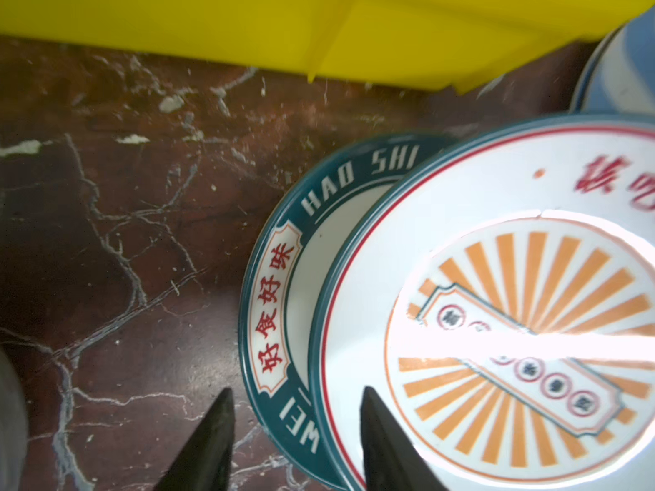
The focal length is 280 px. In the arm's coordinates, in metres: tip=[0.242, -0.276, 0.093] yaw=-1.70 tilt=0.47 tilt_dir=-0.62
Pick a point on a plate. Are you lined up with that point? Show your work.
Plate: at (510, 278)
Where the gripper would land: (268, 331)
Gap right in the image ≈ 0.105 m
Gap up in the image ≈ 0.032 m
Image right, in the arm's axes = (cos(yaw), sin(yaw)) = (cos(-1.70), sin(-1.70)) = (-0.129, -0.992)
Image up, in the arm's axes = (-sin(yaw), cos(yaw)) = (0.992, -0.129)
Move = gap right * image right + gap up * image up = 0.105 * (-0.129, -0.992) + 0.032 * (0.992, -0.129) = (0.018, -0.108) m
Goal = tip + move = (0.242, -0.276) + (0.018, -0.108) = (0.260, -0.384) m
Length of the move = sqrt(0.018^2 + (-0.108)^2) = 0.109 m
Lined up (within 0.02 m)? 0.109 >= 0.02, so no
